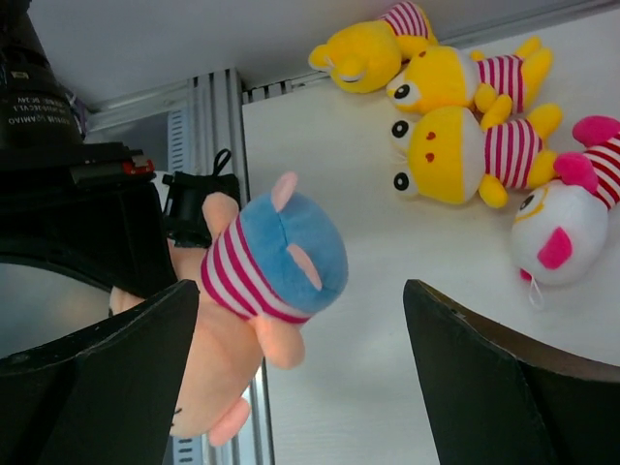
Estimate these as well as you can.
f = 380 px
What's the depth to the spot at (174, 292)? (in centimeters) 12.5 cm.
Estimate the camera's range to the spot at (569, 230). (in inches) 13.9 in.
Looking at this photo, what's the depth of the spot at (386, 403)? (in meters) 0.451 m.
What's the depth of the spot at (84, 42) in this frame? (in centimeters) 56.2 cm.
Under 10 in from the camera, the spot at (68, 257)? Yep.
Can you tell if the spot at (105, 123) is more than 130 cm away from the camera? Nope.
